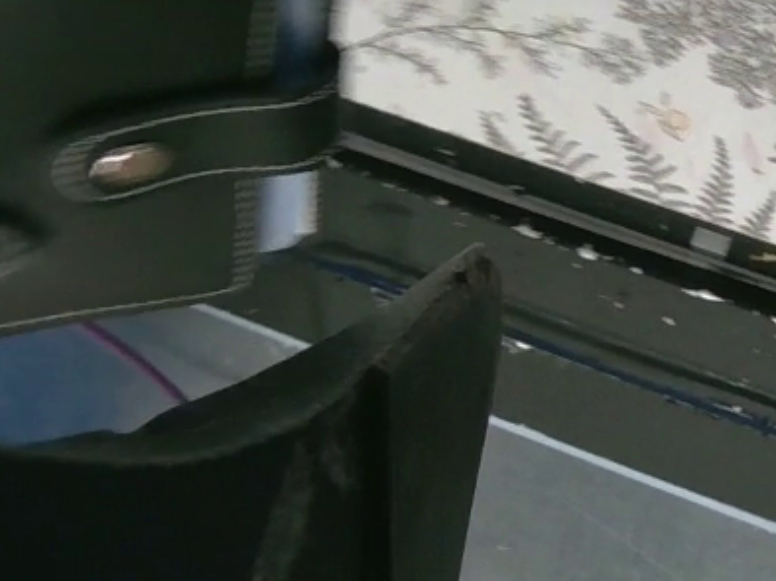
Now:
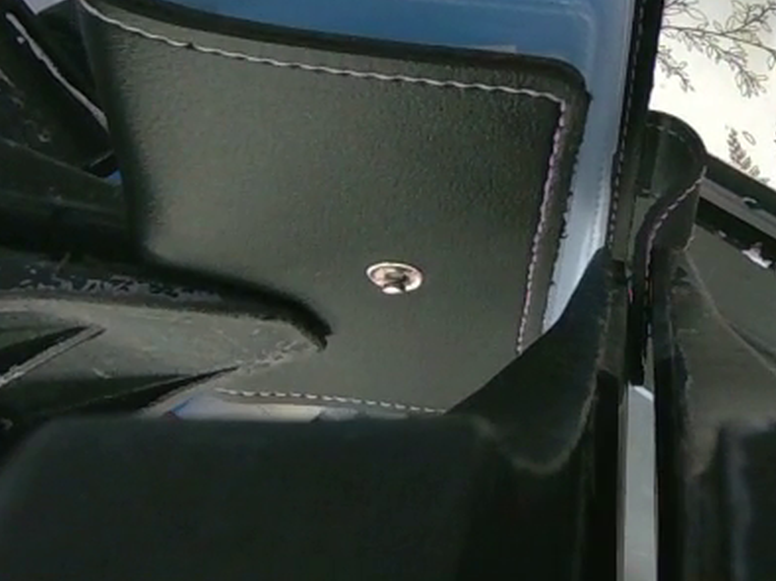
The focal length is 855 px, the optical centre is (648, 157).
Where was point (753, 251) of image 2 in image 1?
[522, 225]
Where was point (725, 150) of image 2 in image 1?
[482, 133]
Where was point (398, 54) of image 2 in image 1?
moved
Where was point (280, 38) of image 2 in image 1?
moved
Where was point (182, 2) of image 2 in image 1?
moved
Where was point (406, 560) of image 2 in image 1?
on the gripper
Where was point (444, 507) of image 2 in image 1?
on the gripper
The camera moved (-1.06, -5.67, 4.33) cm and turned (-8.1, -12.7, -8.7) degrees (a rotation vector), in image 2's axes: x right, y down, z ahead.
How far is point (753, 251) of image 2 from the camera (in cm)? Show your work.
In image 1: (522, 225)
Lens distortion: small
Corrected for the turn = (522, 225) rotated by (8.1, 12.7, 8.7) degrees = (713, 99)
Disparity in y = 99 − 251 = -152 px
Pixels from centre = 99 − 157 = -58 px
Depth = (focal length × move down − pixels from centre × move ahead) ÷ disparity = (855 × (-5.67) − (-58) × 4.33) ÷ (-152) = (-4847.85 − (-251.14)) ÷ (-152) = -4596.71 ÷ (-152) = 30.2 cm
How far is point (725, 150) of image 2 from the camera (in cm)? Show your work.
In image 1: (482, 133)
Lens distortion: small
Corrected for the turn = (482, 133) rotated by (8.1, 12.7, 8.7) degrees = (687, 2)
Disparity in y = 2 − 150 = -148 px
Pixels from centre = 2 − 157 = -155 px
Depth = (focal length × move down − pixels from centre × move ahead) ÷ disparity = (855 × (-5.67) − (-155) × 4.33) ÷ (-148) = (-4847.85 − (-671.15)) ÷ (-148) = -4176.7 ÷ (-148) = 28.2 cm
